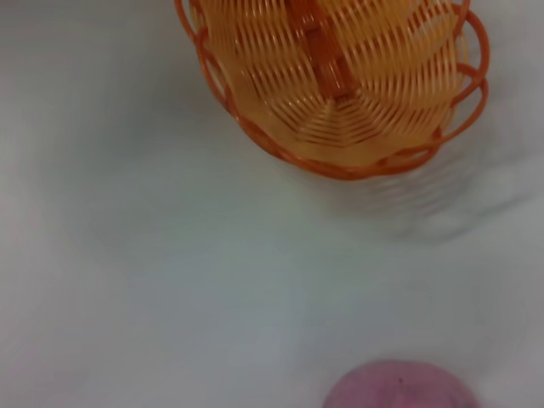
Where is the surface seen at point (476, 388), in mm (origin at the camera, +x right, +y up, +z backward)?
(81, -74, -212)

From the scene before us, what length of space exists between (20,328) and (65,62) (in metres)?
0.133

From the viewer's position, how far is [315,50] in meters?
0.258

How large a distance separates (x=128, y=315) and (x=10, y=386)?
0.054 m

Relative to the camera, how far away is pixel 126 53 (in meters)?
0.267

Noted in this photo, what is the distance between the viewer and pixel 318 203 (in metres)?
0.239

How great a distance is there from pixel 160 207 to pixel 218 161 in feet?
0.114

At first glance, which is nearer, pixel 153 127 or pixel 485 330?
pixel 485 330

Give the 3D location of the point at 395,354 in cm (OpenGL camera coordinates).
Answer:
(4.9, -6.2, -21.6)

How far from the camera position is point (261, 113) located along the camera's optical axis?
24.0 centimetres

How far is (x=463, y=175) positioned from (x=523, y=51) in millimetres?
78

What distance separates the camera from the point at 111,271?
9.03 inches

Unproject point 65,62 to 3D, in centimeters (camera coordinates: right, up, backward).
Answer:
(-10.9, 7.3, -26.5)

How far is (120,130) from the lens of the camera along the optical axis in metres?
0.252

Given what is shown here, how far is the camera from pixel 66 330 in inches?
8.71

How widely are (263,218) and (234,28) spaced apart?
9.8cm

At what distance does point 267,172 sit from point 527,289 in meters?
0.126

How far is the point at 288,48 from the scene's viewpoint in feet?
0.850

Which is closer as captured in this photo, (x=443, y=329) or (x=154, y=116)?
(x=443, y=329)

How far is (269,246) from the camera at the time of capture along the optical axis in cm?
23.2
